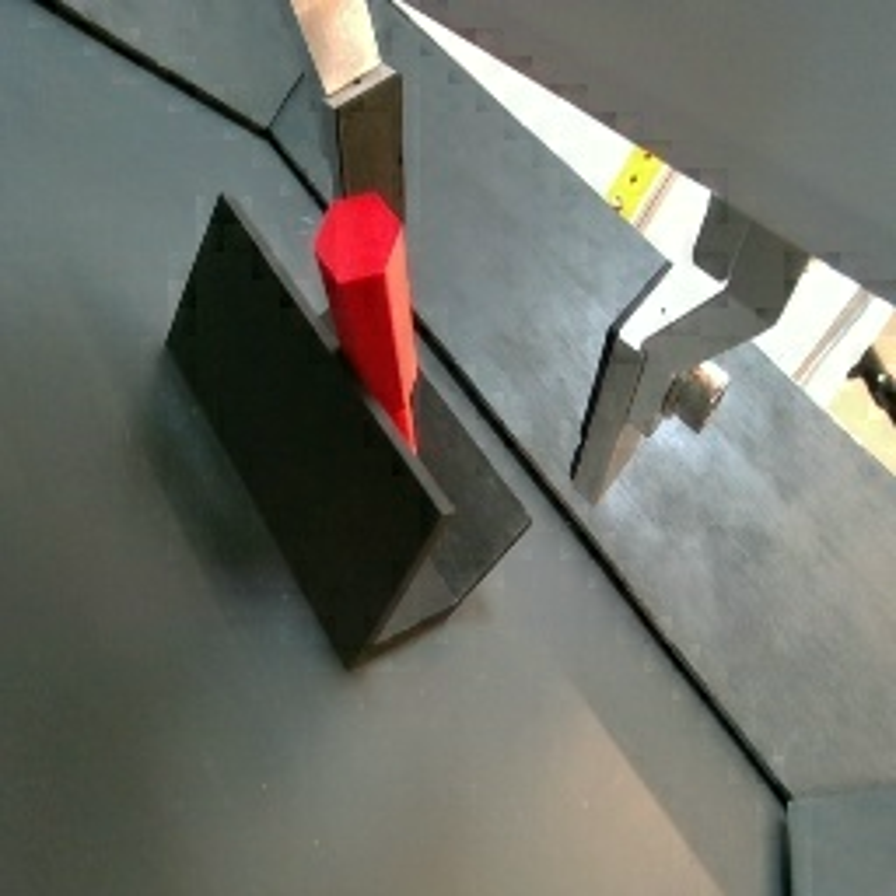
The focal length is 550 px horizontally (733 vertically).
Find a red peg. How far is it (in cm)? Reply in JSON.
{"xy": [358, 246], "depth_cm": 13.7}
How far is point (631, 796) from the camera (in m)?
0.211
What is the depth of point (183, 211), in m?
0.290
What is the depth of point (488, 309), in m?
0.427
